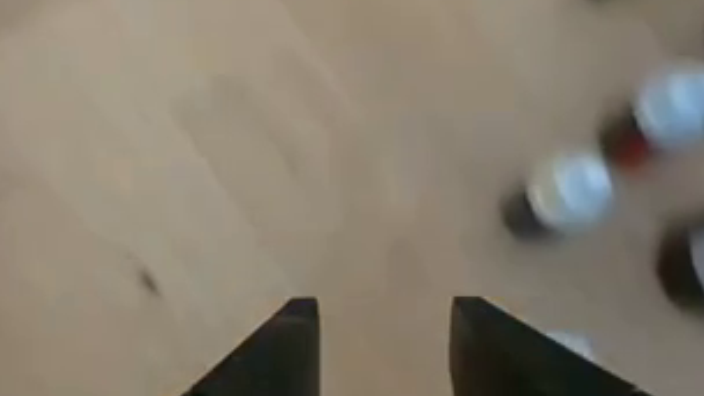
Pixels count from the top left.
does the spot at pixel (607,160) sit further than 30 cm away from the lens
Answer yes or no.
no
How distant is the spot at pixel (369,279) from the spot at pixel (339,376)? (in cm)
2.9 cm
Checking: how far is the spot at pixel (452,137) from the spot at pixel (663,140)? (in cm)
5.9 cm
